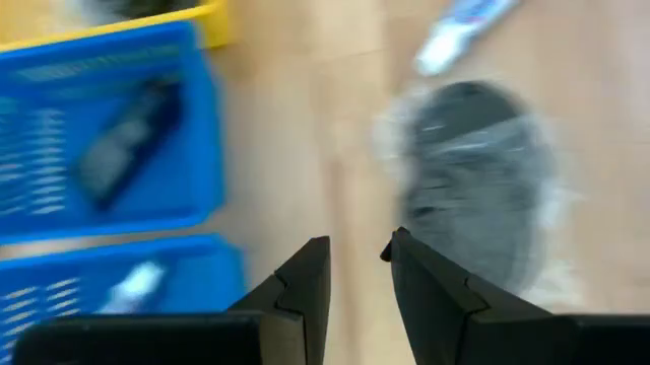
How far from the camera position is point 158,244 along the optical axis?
171 mm

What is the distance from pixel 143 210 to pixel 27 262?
68 millimetres

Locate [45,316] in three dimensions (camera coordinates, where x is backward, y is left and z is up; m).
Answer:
(-0.211, 0.183, -0.085)

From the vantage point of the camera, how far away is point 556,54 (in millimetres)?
205

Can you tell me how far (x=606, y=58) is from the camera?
0.659 feet

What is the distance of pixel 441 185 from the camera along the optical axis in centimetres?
20.6

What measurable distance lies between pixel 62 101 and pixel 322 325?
27.0 cm

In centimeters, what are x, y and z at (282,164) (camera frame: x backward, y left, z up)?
(-22.5, 3.1, 1.4)

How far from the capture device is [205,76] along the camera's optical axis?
0.197 m

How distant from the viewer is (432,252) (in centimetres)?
8.8

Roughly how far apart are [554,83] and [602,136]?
0.043 metres

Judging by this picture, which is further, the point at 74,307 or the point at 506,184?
the point at 74,307

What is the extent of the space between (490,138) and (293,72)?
0.137 metres

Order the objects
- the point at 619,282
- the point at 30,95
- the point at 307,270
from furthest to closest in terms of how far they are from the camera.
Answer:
the point at 30,95, the point at 619,282, the point at 307,270

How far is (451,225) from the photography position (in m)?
0.202

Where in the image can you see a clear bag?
(477, 193)

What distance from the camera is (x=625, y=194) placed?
0.636 ft

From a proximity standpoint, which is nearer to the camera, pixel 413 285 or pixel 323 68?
pixel 413 285
